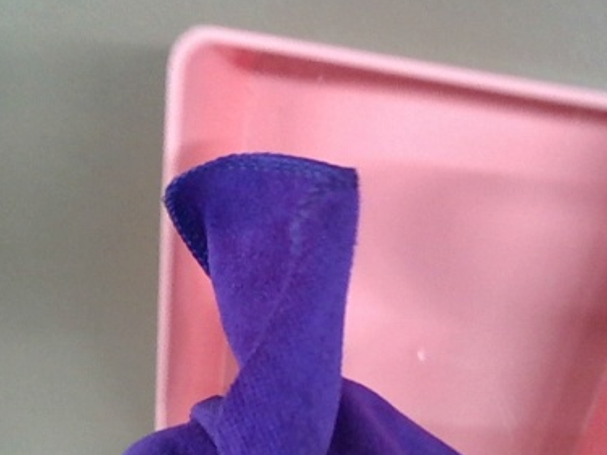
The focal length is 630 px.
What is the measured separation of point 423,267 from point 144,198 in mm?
154

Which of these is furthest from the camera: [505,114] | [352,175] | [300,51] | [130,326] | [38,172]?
[130,326]

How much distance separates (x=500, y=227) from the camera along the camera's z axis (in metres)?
0.33

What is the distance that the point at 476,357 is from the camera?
35.5 cm

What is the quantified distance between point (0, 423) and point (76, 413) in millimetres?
53

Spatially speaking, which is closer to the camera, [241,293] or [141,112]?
[241,293]

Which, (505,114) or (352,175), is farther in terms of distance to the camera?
(505,114)

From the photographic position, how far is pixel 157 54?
315 millimetres

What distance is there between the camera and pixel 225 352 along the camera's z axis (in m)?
0.35

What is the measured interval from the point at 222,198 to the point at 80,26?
18.9cm

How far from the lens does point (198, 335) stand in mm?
295

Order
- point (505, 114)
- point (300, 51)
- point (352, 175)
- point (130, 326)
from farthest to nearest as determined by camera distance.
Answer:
point (130, 326)
point (505, 114)
point (300, 51)
point (352, 175)

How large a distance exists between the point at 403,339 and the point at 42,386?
224 millimetres

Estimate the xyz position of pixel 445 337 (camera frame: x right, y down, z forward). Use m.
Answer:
(0.082, 0.063, 0.352)

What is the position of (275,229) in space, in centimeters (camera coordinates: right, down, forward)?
(-0.7, 0.1, 15.5)

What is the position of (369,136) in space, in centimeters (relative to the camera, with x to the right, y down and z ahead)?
(3.4, -4.5, 32.0)

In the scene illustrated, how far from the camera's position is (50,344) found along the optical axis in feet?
1.23

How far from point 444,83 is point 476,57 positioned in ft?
0.06

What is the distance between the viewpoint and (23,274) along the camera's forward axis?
14.22 inches

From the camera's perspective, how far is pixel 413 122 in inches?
12.44

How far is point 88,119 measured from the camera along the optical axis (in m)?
0.33

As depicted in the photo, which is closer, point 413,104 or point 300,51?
point 300,51

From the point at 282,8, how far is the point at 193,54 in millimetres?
100
